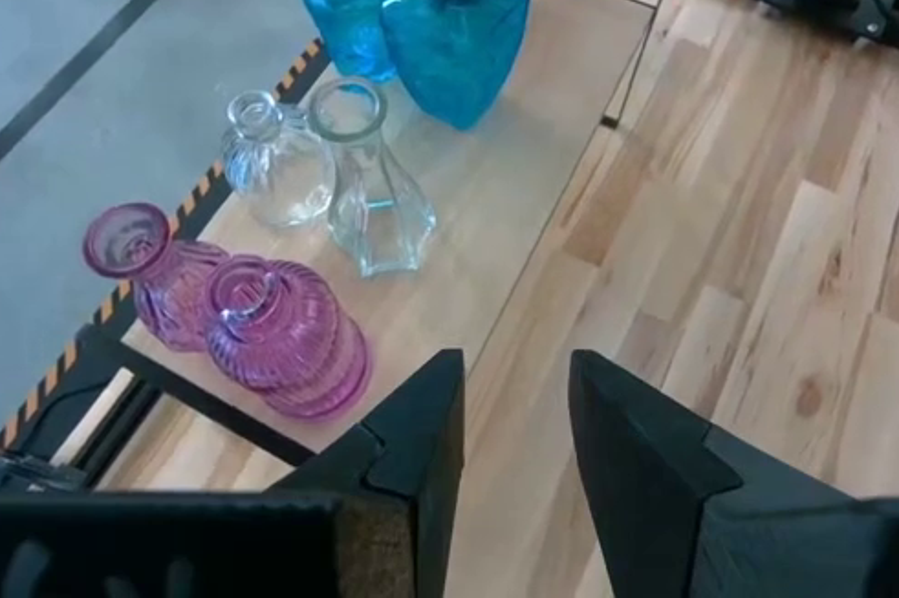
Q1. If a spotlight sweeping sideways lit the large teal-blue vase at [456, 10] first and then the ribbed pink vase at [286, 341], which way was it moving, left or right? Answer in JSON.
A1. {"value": "left"}

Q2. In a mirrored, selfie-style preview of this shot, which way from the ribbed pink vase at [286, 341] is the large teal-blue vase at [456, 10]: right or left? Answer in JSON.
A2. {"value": "left"}

